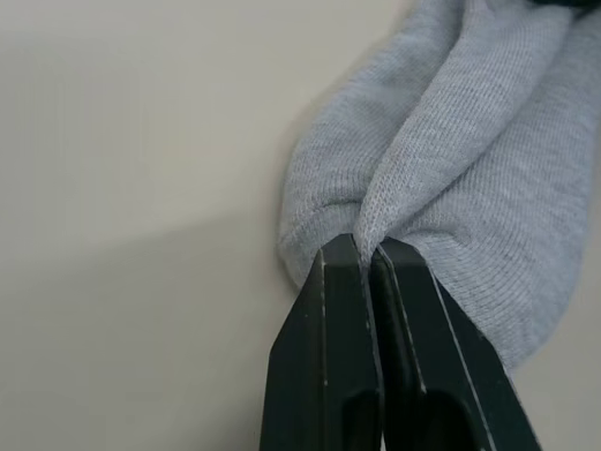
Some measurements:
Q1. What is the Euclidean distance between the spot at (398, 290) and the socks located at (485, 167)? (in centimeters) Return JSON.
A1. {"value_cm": 5.9}

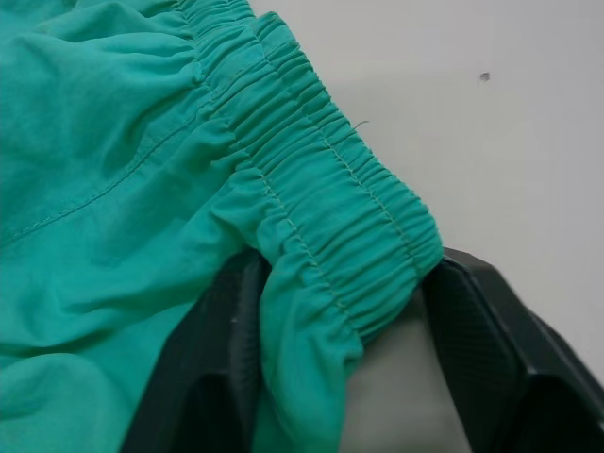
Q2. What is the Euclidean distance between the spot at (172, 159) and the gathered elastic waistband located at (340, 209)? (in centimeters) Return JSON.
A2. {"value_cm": 4.7}

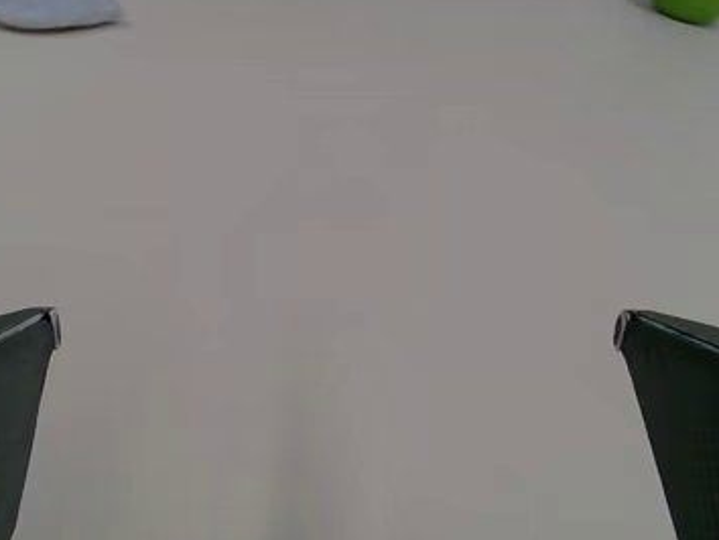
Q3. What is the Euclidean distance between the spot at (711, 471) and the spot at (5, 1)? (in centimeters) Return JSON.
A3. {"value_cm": 38.2}

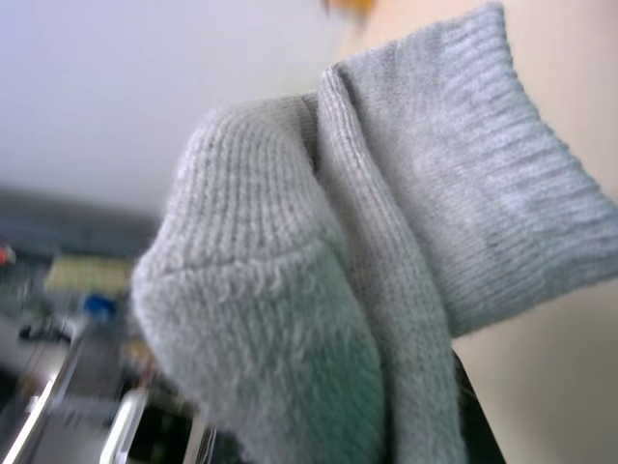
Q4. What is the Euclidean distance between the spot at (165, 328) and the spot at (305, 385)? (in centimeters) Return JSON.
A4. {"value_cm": 2.7}

